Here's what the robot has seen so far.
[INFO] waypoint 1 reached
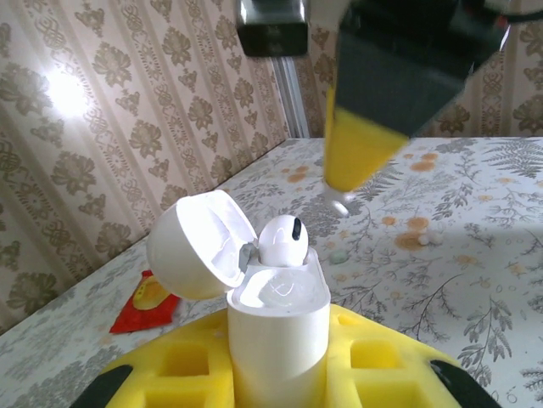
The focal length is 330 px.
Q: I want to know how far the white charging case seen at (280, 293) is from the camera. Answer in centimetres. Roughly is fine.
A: 7 centimeters
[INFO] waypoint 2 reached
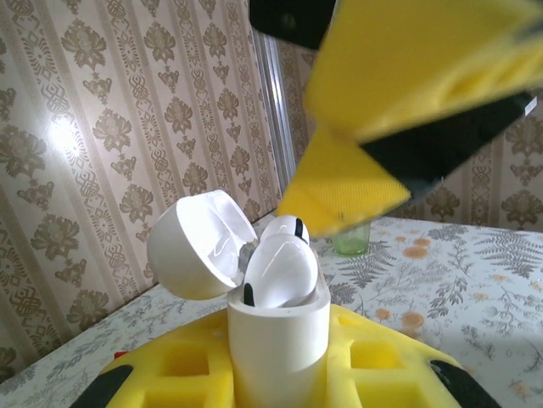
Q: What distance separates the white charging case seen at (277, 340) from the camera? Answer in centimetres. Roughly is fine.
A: 6 centimeters
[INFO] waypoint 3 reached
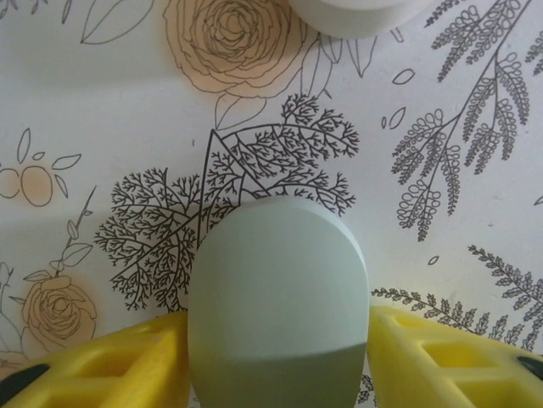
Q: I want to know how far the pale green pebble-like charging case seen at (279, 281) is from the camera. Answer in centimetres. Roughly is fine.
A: 7 centimeters
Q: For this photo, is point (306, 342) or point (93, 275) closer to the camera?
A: Point (306, 342)
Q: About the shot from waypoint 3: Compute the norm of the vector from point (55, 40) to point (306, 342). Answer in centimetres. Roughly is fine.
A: 11 centimeters
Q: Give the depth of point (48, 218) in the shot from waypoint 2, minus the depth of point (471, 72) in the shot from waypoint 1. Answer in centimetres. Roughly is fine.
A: 36 centimeters
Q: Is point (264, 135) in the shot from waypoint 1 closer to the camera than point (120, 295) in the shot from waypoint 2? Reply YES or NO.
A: NO
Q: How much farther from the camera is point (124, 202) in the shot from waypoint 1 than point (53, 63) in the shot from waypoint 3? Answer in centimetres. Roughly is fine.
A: 51 centimeters
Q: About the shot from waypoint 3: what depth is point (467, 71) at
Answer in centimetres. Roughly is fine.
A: 8 centimeters
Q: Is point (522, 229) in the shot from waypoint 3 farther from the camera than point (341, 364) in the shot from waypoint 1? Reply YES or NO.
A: YES
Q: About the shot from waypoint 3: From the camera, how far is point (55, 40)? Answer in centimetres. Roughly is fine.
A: 9 centimeters
